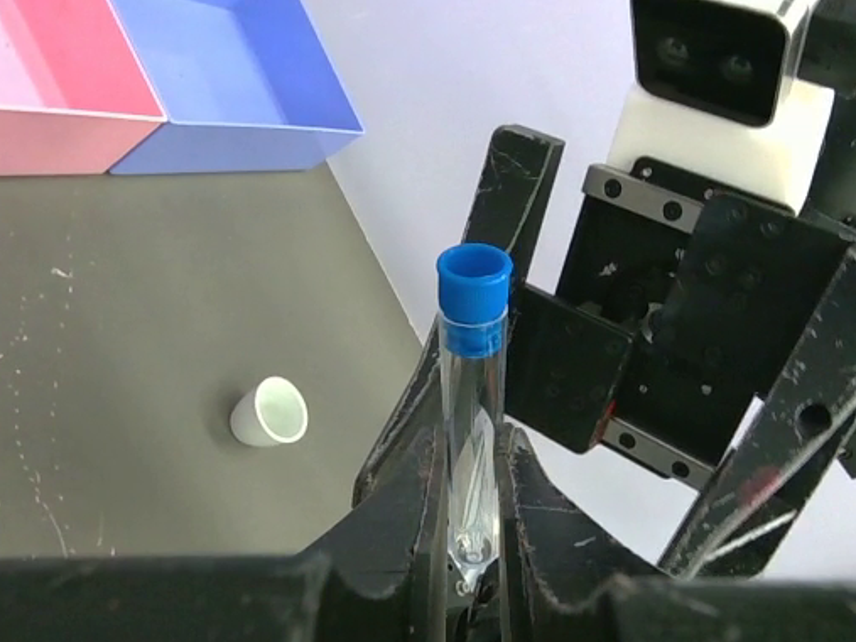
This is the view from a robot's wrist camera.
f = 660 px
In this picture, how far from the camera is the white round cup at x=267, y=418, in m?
about 0.446 meters
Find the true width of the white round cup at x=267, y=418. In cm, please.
about 4.9 centimeters
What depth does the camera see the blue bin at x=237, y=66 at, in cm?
about 58.8 centimeters
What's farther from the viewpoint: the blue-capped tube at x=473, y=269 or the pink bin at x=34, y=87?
the pink bin
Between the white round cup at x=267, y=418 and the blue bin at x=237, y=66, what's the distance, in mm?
about 342 millimeters
